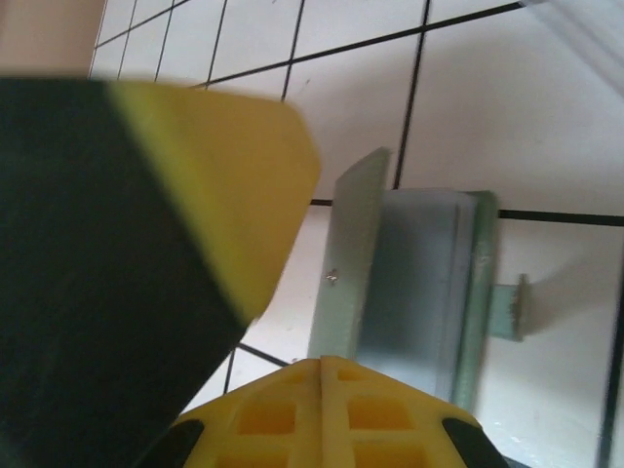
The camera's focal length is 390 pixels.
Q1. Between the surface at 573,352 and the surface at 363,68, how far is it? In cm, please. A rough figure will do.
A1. 18 cm

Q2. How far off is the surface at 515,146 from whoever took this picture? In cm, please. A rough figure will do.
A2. 17 cm

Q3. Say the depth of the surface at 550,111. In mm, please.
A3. 163 mm

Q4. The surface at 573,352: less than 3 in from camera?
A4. no

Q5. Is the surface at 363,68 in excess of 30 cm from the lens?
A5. no

